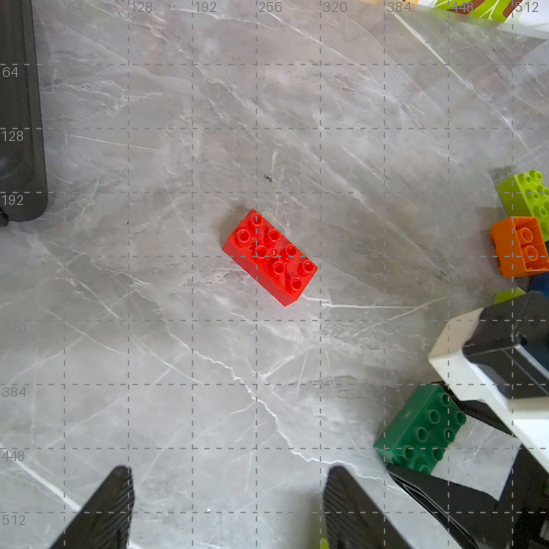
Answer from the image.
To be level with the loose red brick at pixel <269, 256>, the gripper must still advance 0.164 meters.
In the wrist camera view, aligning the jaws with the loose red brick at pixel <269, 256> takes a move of 0.029 meters right and 0.004 meters up.
